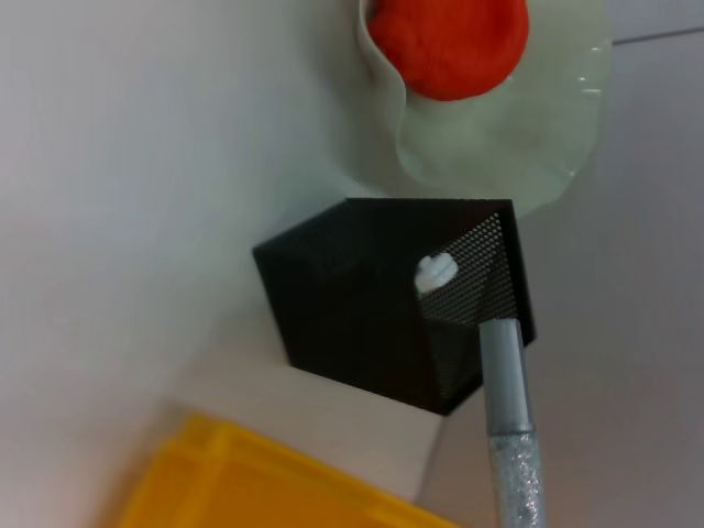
Ranking point [64, 54] and point [580, 416] by distance from the camera, which comes out farther? It would be point [580, 416].
Please give distance of point [299, 294] from point [569, 189]. Measure in cm. roughly 24.3 cm
In this picture, how far from the camera is point [299, 294] in cm? About 31.3 cm.
What's the distance to point [294, 389] from the camera position in cm? Depth: 36.4 cm.
How far would I have to move to get from point [64, 54] to point [304, 143] in a straight line in cm? Looks like 12.4 cm.
What depth does the camera see point [66, 311] at in cm? Roughly 27.5 cm from the viewpoint.
For this photo, is point [569, 189] or point [304, 143] closer to the camera? Point [304, 143] sits closer.
